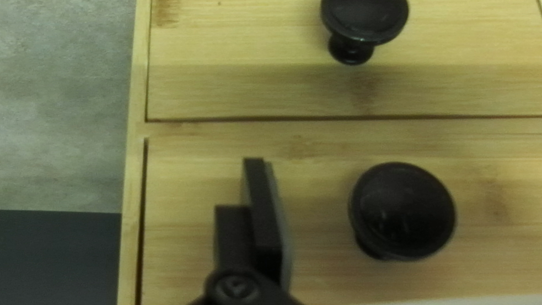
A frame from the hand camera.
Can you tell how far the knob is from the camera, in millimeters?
about 176 millimetres
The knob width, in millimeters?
about 31 millimetres
